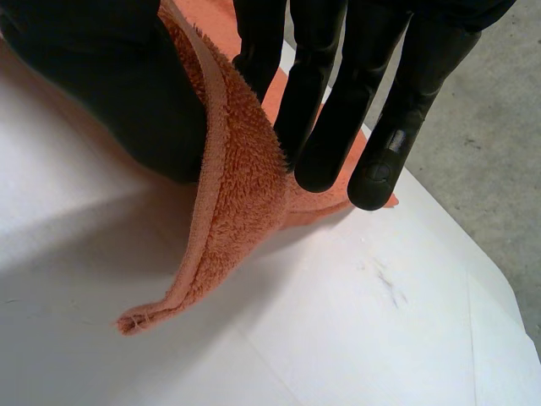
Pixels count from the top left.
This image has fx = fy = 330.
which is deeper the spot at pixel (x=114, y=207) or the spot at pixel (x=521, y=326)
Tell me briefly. The spot at pixel (x=521, y=326) is the more distant one.
